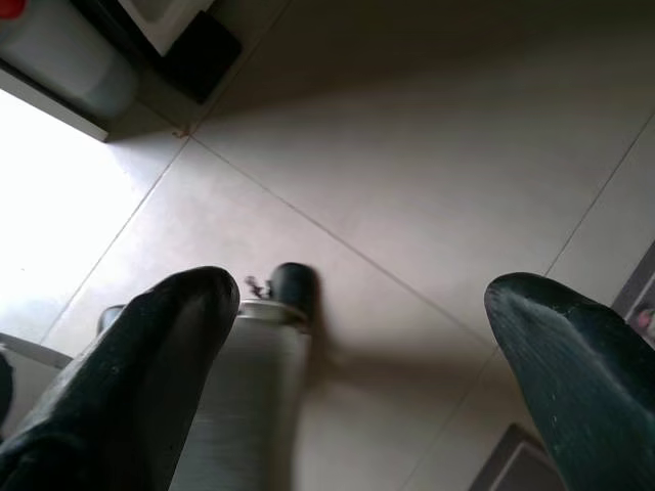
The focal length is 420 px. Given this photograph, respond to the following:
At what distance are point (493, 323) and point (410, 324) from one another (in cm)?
55.7

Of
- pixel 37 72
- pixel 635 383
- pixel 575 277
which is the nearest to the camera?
pixel 635 383

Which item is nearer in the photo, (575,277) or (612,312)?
(612,312)

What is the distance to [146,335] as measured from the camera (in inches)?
2.54

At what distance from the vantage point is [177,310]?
2.82 inches

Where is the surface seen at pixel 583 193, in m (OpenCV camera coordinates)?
(0.404, -0.080, 0.649)

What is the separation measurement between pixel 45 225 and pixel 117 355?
2.364ft

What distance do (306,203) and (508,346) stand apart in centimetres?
56.4

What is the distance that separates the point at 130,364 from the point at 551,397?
0.07m

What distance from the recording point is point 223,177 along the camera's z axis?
646mm

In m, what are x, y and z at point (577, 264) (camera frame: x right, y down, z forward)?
(0.386, 0.031, 0.637)

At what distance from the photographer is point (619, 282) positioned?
635 millimetres

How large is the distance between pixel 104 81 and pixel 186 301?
60.7 cm

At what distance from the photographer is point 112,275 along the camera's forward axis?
646mm

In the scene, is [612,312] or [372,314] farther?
[372,314]

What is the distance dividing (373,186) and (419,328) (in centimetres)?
23.2

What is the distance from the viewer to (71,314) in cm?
64.6

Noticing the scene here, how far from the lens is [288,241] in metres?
0.64

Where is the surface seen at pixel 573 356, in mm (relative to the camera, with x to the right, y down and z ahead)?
(41, 19, 69)

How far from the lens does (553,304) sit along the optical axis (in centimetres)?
7.5

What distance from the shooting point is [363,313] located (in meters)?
0.64

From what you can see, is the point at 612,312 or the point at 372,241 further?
the point at 372,241

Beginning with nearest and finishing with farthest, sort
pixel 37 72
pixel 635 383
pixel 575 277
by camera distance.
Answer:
pixel 635 383 < pixel 37 72 < pixel 575 277
